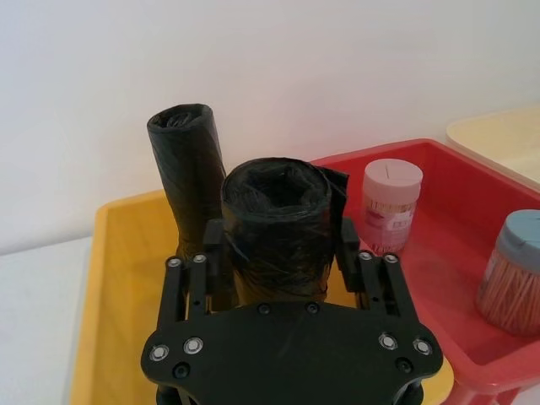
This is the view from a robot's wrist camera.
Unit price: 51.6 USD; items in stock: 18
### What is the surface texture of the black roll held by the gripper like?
Shiny and wrinkled

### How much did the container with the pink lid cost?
Can't tell from the photo

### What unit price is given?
51.6 USD

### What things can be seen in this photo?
Two black plastic rolls, a black gripper, two small lidded containers, and yellow, red and cream bins against a white wall.

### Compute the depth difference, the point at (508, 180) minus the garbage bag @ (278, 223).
About 184 mm.

